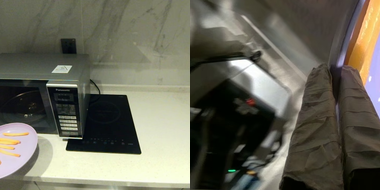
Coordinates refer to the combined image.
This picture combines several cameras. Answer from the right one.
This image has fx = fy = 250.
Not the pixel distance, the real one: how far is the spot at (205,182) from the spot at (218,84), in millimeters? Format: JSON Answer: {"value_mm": 349}
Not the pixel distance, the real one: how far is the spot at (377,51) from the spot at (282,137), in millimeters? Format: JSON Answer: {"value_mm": 979}
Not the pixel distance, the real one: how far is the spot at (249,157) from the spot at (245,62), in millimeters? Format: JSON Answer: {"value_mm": 420}
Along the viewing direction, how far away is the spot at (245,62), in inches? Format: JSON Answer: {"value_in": 35.4}
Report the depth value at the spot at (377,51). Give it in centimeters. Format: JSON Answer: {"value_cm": 15.7}
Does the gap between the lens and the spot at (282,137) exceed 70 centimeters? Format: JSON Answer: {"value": true}
